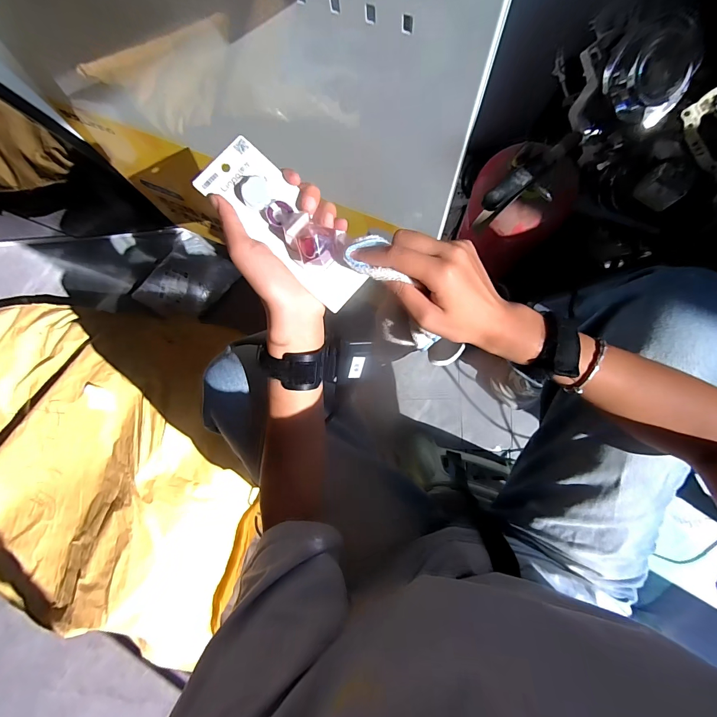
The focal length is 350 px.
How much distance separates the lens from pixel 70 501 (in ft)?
2.787

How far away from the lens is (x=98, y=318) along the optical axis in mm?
887

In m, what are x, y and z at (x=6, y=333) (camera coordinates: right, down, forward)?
(-0.901, -0.063, 0.896)

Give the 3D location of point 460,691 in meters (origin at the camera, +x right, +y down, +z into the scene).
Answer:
(0.059, 0.192, 0.201)

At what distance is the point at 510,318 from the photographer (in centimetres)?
29.9

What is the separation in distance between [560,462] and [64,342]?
1.088 m

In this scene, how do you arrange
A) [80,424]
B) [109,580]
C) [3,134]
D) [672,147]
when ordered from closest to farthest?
[672,147] < [109,580] < [80,424] < [3,134]

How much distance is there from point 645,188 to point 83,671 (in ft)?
5.606

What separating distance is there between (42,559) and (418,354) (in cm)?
104.8

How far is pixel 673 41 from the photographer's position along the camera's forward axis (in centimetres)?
37.9

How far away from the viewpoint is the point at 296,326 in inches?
11.66

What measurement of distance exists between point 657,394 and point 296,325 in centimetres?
31.2

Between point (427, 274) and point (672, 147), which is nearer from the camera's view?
point (427, 274)

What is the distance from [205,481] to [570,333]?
74.9 centimetres

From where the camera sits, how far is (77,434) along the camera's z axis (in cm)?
82.8

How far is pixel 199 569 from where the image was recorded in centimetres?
85.2

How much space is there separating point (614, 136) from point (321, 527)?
2.104 ft

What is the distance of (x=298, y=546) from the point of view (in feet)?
1.041

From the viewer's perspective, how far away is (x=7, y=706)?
1.063 meters

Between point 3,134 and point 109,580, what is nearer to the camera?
point 109,580

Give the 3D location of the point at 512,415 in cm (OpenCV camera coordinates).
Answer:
(35.5, 13.2, 80.8)

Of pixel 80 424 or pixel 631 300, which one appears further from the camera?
pixel 80 424

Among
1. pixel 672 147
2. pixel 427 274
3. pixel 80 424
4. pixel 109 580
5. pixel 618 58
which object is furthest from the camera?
pixel 80 424
